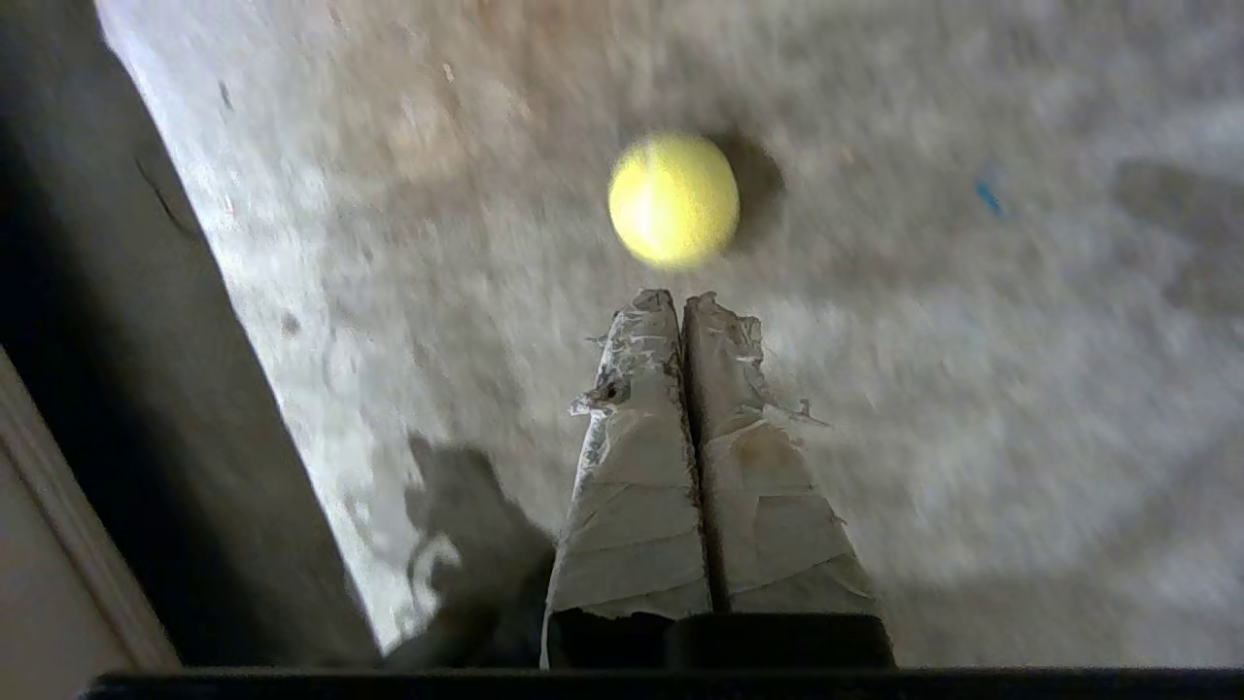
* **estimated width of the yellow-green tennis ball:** 7 centimetres
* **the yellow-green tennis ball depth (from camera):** 30 centimetres
